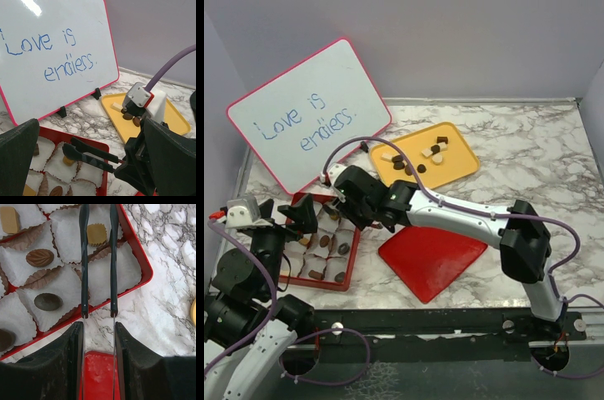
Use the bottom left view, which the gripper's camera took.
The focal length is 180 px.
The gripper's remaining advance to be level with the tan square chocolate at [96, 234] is 13.3cm.
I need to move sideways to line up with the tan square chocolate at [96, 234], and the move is 0.6cm left.
